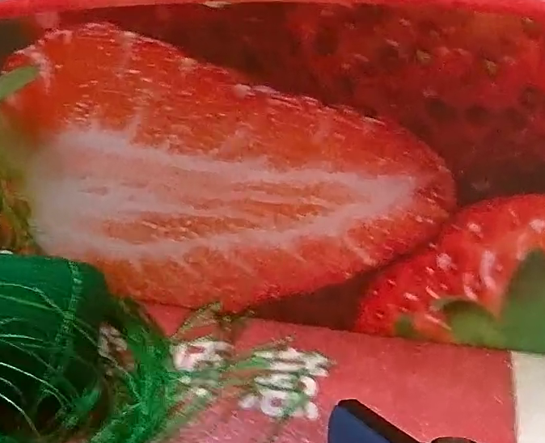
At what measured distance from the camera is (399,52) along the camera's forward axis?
153 millimetres

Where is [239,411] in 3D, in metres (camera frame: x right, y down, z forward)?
(-0.010, 0.064, 0.200)

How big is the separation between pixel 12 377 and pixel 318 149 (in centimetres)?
12.0

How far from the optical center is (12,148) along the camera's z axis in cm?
20.1

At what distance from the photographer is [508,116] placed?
0.16 metres

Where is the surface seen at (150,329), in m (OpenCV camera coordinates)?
(-0.047, 0.042, 0.228)

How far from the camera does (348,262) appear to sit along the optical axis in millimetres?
201

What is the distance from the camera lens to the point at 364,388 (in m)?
0.20

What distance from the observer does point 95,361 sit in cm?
20.1

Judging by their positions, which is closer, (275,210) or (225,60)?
(225,60)

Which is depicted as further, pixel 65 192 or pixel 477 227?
pixel 65 192

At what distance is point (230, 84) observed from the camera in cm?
16.9

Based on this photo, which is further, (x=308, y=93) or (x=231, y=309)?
(x=231, y=309)

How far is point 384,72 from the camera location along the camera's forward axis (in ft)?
0.51

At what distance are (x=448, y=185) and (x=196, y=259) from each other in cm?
9.3

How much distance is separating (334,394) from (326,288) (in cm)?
3.7

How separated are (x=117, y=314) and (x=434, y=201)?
0.13 metres

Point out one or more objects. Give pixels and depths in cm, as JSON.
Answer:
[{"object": "sachet", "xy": [34, 322], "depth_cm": 18.2}, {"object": "box", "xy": [259, 150], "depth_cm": 18.1}]
